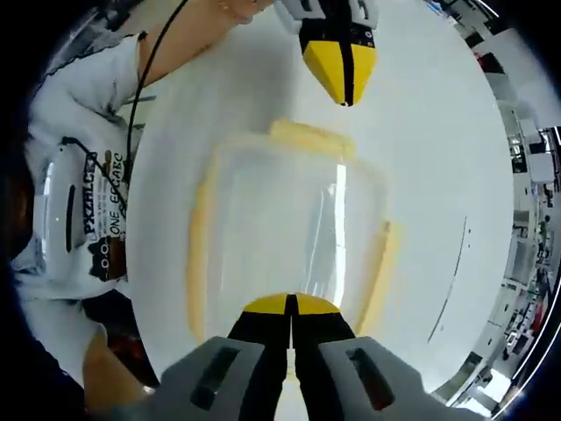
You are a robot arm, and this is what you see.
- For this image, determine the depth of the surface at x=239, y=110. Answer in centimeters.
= 18.7
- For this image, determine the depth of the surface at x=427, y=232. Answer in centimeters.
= 23.4
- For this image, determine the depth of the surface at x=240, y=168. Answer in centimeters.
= 19.1
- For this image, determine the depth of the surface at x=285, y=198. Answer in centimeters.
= 19.9
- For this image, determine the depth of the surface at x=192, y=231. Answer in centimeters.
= 18.5
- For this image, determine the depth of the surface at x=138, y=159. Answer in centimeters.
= 16.9
